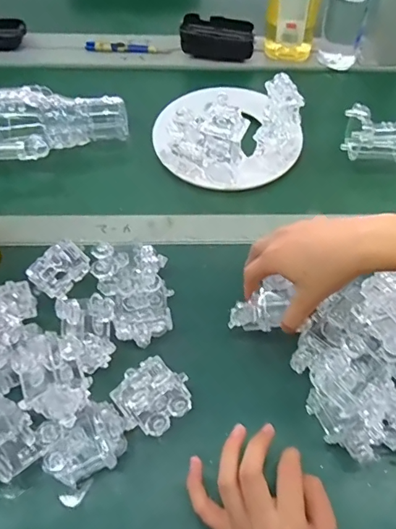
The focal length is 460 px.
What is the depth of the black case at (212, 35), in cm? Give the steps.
Edges: (179, 34), (254, 43)
Real size ≈ 11.5 cm
Size in the image = √((254 − 179)² + (43 − 34)²) = 76 px
Distance = focal length × real size ÷ size in the image = 460 × 11.5 ÷ 76 = 69.6 cm
